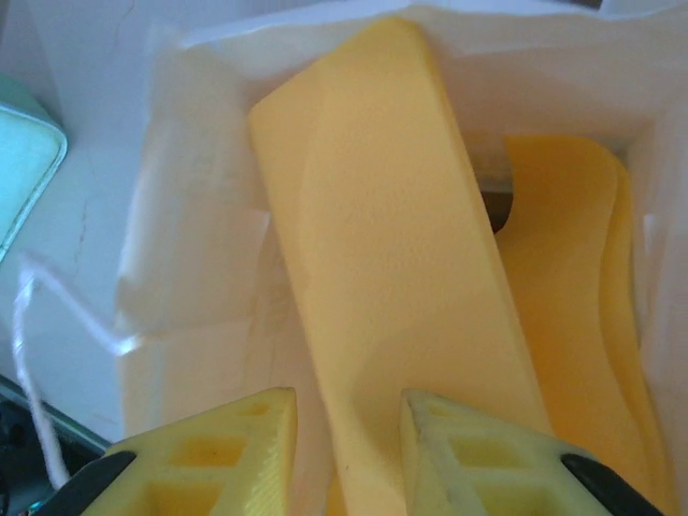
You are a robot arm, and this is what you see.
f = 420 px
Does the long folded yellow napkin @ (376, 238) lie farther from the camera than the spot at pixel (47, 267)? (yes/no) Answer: no
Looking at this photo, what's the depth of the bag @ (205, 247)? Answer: about 115 mm
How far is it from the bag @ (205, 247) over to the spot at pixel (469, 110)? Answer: about 86 mm
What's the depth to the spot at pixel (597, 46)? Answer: about 85 mm
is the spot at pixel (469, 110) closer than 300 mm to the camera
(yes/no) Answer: yes
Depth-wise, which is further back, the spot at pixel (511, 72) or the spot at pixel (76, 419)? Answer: the spot at pixel (76, 419)
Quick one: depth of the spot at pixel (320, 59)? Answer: about 100 mm
